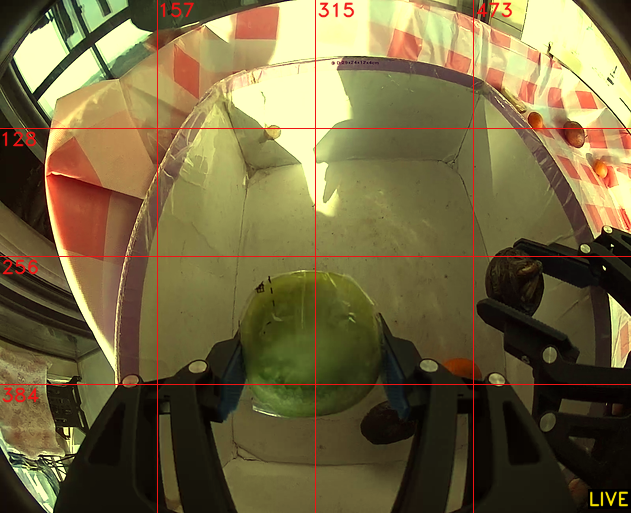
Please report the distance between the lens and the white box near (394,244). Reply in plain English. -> From the viewpoint of this photo, the white box near (394,244) is 21 cm away.
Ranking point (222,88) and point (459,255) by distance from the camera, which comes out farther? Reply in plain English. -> Seen from the camera, of point (222,88) and point (459,255) the further one is point (459,255).
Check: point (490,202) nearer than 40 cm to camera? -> Yep
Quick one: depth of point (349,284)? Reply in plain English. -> Point (349,284) lies at roughly 10 cm from the camera.
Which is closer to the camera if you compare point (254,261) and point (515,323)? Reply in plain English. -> In the depth comparison of point (254,261) and point (515,323), the closer one is point (515,323).
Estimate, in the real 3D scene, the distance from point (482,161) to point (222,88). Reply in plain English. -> Going straight from point (482,161) to point (222,88) covers 25 cm.
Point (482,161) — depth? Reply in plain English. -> Along the camera's viewing axis, point (482,161) is 18 cm out.
